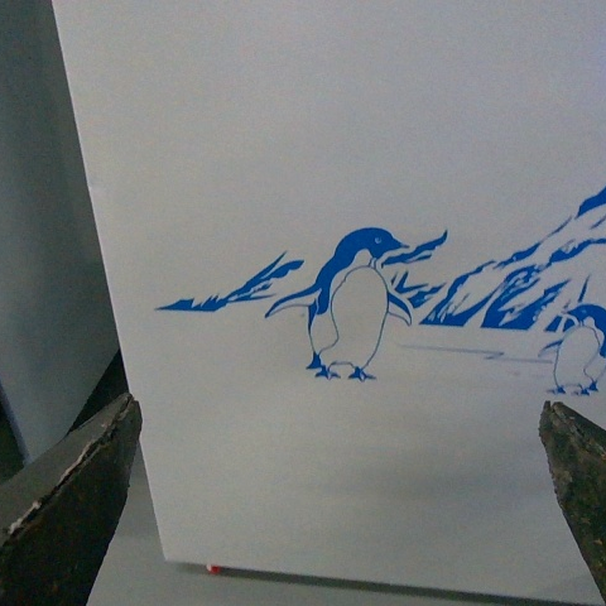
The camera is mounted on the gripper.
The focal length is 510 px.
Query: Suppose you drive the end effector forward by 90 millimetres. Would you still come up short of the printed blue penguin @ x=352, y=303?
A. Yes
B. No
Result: A
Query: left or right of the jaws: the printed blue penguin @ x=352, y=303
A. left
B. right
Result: B
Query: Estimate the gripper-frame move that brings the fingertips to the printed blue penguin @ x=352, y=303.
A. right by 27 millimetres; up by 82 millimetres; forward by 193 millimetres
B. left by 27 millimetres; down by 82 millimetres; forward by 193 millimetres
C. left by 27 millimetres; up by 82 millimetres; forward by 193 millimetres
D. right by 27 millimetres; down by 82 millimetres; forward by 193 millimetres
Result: D
